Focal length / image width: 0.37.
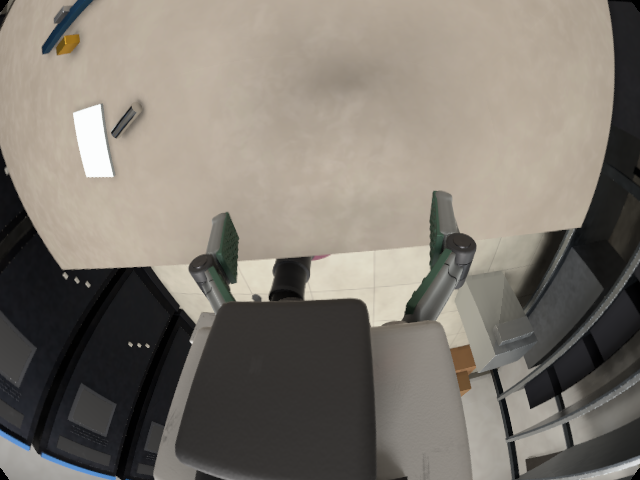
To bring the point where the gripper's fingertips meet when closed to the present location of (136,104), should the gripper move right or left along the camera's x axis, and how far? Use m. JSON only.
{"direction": "left", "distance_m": 0.354}

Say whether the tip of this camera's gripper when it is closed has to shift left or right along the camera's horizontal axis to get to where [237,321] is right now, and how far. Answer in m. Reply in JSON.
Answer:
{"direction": "left", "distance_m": 0.022}

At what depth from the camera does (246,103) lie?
0.33 m

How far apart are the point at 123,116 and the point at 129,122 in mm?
19

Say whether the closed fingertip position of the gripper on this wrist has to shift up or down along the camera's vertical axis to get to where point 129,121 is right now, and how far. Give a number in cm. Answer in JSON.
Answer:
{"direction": "up", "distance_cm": 21.1}

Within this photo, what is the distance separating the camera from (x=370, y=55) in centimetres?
27.2

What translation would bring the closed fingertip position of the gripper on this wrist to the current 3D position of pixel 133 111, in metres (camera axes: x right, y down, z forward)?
(-0.351, -0.221, 0.138)

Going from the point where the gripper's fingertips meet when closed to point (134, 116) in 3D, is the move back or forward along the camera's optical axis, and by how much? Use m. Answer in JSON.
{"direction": "forward", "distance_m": 0.150}

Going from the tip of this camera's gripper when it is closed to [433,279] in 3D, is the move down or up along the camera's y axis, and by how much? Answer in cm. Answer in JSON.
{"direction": "down", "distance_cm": 3.3}

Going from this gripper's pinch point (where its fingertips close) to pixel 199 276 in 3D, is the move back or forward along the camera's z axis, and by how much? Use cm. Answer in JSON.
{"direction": "back", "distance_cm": 4.7}

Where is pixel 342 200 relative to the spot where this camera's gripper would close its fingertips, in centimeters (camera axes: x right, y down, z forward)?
(3.5, -5.6, 27.4)

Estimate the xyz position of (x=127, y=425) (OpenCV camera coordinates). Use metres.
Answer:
(-1.591, 1.533, 1.043)

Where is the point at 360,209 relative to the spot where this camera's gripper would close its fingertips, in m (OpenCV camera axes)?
(0.071, -0.041, 0.284)

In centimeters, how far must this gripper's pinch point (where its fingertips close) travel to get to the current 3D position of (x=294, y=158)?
26.4

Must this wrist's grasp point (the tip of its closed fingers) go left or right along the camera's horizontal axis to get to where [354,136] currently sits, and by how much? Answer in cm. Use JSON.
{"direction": "right", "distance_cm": 5.0}

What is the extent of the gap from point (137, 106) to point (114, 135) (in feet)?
0.28

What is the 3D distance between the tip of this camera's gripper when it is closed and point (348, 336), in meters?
0.12

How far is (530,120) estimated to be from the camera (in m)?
0.28

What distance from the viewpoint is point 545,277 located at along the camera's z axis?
3.865ft
